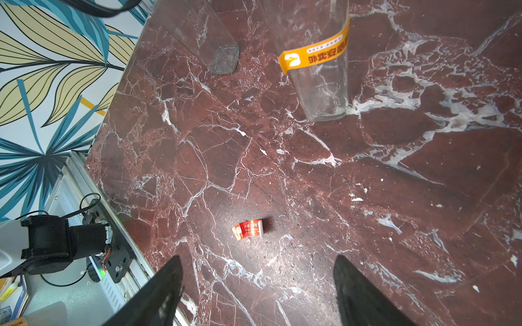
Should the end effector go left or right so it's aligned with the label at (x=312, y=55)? Right
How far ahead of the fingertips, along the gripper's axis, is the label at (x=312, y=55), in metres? 0.100 metres
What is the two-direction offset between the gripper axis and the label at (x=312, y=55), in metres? 0.043 metres right, 0.093 metres up
